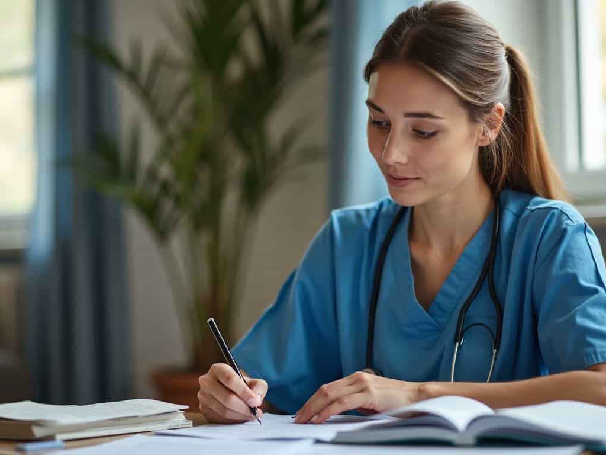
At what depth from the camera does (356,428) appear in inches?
37.8

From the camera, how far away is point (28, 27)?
14.3 ft

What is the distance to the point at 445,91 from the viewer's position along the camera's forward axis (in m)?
1.38

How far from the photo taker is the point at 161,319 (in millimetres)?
3570

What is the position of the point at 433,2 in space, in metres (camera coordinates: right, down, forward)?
(0.23, -0.40, 1.48)

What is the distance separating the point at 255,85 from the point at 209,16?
27 centimetres

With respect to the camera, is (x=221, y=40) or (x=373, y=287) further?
(x=221, y=40)

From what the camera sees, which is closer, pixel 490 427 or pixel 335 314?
pixel 490 427

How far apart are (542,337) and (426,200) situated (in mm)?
314

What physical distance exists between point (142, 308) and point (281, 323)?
2230 millimetres

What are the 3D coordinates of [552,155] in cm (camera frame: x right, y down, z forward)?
(74, -21, 250)

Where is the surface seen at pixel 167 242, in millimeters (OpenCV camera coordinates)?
(-529, 56, 3257)

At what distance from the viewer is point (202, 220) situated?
290 cm

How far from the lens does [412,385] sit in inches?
45.4

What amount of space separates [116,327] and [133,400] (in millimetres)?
2352

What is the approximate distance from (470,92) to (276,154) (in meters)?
1.46

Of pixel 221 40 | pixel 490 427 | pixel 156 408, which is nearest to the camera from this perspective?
pixel 490 427

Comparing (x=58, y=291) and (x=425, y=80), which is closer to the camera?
(x=425, y=80)

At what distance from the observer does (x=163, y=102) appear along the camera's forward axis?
3069 mm

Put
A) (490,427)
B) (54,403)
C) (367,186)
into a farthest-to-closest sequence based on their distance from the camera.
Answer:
(54,403) → (367,186) → (490,427)

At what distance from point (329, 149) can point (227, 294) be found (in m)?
0.80

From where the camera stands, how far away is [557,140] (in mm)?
2488

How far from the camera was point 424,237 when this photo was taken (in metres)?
1.56
